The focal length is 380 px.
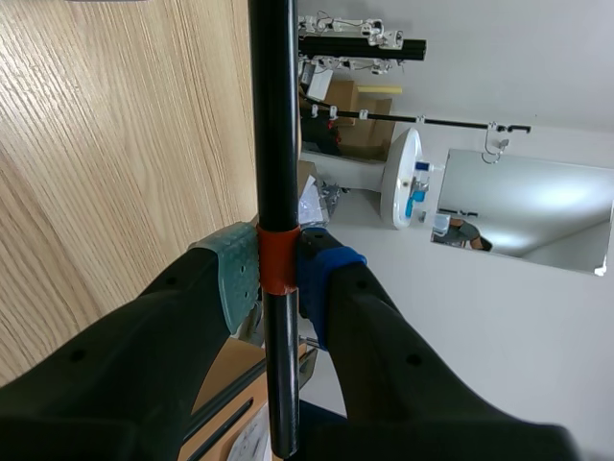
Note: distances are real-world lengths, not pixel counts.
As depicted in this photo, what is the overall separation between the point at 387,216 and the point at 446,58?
0.883 m

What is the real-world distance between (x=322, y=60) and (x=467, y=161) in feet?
3.552

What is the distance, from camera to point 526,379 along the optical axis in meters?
2.041

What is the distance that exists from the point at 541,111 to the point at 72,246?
7.888 feet

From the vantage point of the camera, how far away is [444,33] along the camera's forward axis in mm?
1681

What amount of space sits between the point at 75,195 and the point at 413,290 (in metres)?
2.218

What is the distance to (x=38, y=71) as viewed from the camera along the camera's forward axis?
0.719 feet

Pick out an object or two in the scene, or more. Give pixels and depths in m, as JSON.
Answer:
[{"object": "rod", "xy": [274, 125], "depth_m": 0.110}]

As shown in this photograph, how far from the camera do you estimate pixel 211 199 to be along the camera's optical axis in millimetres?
410

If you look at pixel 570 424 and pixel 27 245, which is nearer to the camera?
pixel 27 245

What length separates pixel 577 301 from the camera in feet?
6.661

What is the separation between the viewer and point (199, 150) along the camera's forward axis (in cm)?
37.4

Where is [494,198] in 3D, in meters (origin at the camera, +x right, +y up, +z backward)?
(1.088, 0.181, -2.239)

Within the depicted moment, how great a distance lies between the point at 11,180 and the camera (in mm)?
217

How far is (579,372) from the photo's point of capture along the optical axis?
1975 millimetres

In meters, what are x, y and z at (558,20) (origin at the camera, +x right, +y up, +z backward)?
(0.959, 0.811, -1.444)

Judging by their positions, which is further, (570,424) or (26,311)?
(570,424)
